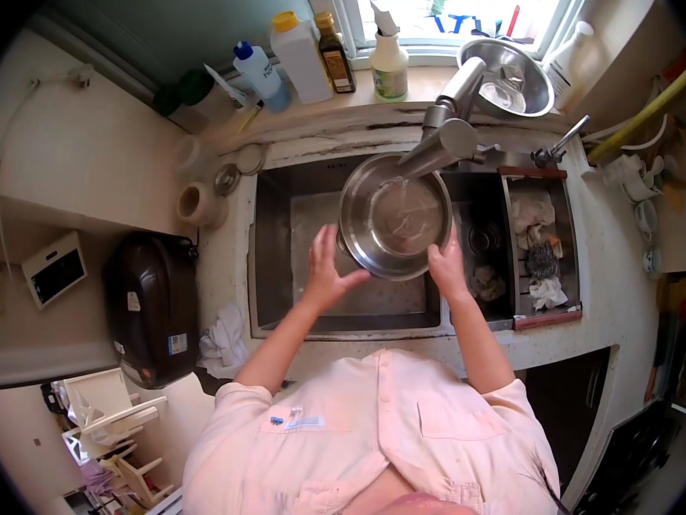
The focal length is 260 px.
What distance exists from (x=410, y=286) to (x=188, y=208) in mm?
616

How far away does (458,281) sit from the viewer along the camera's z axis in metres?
0.37

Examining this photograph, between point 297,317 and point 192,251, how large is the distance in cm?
36.2

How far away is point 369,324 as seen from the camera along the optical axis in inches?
29.46

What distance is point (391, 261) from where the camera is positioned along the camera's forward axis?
0.50 metres

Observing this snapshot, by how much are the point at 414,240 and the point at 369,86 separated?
14.32 inches

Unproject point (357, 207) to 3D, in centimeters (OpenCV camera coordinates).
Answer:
(3.1, -10.9, 56.3)

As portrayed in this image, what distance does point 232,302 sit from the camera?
1.939ft

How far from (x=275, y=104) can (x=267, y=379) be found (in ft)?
1.87

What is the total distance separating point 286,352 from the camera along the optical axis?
1.324 feet

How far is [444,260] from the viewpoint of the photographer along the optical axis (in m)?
0.39

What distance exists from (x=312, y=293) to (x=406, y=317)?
0.39 meters

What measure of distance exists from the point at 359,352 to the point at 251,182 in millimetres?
476

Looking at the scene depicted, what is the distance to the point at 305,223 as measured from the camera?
0.81 metres

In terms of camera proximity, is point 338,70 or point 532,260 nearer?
point 338,70

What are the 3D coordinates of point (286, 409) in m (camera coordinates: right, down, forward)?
(-0.070, 0.184, 0.277)

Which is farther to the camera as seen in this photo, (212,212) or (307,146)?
(307,146)

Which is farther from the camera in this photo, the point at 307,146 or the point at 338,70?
the point at 307,146

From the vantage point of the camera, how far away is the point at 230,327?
22.10 inches

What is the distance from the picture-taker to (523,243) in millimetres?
524

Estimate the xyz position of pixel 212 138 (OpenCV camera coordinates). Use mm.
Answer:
(-353, -322, 595)
